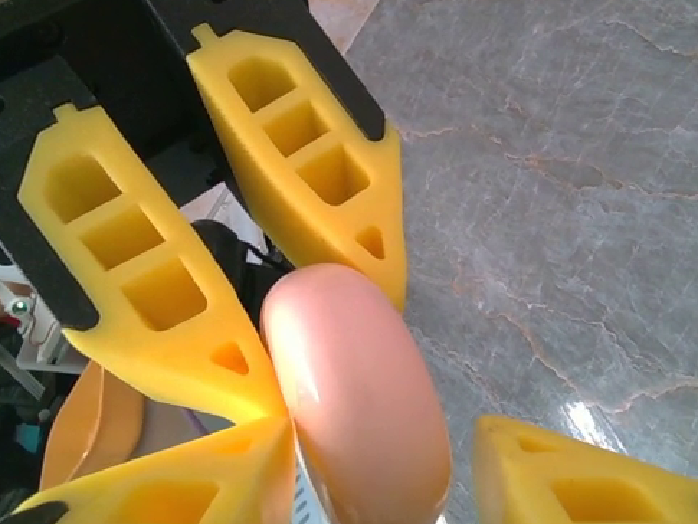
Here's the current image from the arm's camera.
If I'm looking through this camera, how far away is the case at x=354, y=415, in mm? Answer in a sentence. Measured from the camera, the case at x=354, y=415 is 78 mm away.
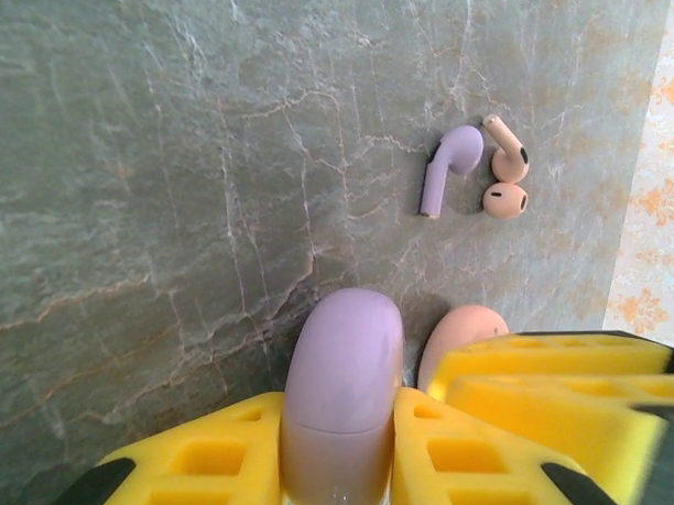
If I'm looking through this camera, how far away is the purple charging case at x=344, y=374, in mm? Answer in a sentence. Measured from the camera, the purple charging case at x=344, y=374 is 77 mm away.
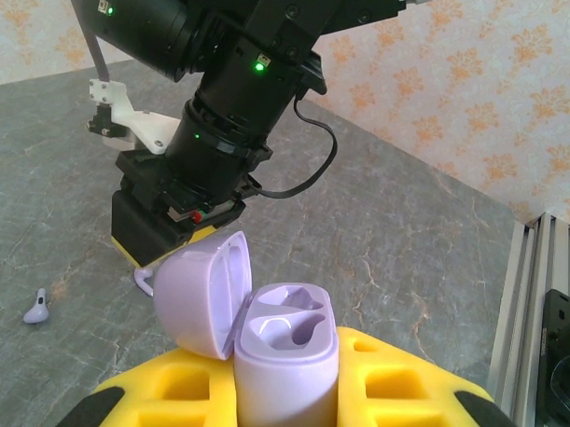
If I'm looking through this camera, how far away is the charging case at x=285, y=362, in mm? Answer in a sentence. Measured from the camera, the charging case at x=285, y=362 is 62 mm away.
